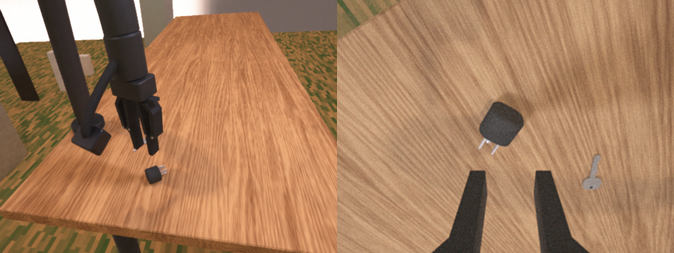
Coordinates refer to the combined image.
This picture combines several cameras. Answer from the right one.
> Tell me if the plug at (500, 125) is beyond 4.2 in from the camera. (Y/N)
Y.
> Tell me whether the spot at (611, 246) is closer to the camera than the key at (593, 179). (Y/N)
N.
> please estimate depth for the spot at (542, 122)
Reply in plain English.
The camera sees the spot at (542, 122) at a depth of 7.0 in.
> How far away from the viewer does the spot at (509, 140) sit? Reply in plain English.
The spot at (509, 140) lies at roughly 6.3 in from the camera.
> At what distance from the camera does the spot at (399, 184) appear? Reply in plain English.
In camera coordinates, the spot at (399, 184) has a depth of 9.3 in.
> Could you estimate how far the spot at (352, 37) is from the camera? Reply in plain English.
The spot at (352, 37) appears at a camera distance of 5.7 in.
> ok so the spot at (517, 170) and the spot at (450, 74), which one is further away from the camera in this shot
Reply in plain English.
Between the spot at (517, 170) and the spot at (450, 74), the object deeper in the scene is the spot at (517, 170).
